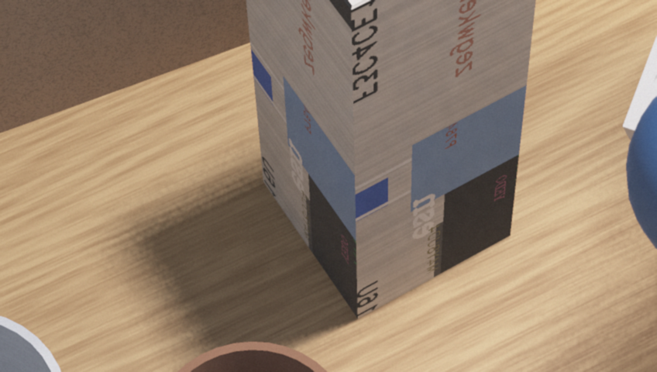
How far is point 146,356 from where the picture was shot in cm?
76.7

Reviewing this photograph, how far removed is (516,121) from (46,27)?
188 mm

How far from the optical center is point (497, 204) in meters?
0.762

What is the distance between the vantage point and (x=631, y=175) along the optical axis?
384 mm

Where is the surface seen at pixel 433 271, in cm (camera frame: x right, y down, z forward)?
(4.0, 3.3, 77.7)

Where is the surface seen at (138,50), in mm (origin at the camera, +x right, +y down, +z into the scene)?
(-76, -54, 814)

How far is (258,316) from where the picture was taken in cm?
77.5

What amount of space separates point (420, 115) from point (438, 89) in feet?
0.039

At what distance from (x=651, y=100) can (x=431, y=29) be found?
0.793 feet

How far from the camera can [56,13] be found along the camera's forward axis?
30.45 inches

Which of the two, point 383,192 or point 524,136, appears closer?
point 383,192

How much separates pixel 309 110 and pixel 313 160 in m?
0.031

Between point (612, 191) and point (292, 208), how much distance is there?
0.127 metres

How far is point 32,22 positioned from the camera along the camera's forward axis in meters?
0.771

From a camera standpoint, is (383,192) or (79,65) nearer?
(383,192)

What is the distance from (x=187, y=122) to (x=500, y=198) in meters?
0.140

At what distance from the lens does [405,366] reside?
0.763 m

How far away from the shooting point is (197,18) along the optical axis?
0.813m

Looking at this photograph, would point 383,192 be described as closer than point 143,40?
Yes

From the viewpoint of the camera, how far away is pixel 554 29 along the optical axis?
0.842m

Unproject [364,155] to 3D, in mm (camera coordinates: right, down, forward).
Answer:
(12, -10, 677)
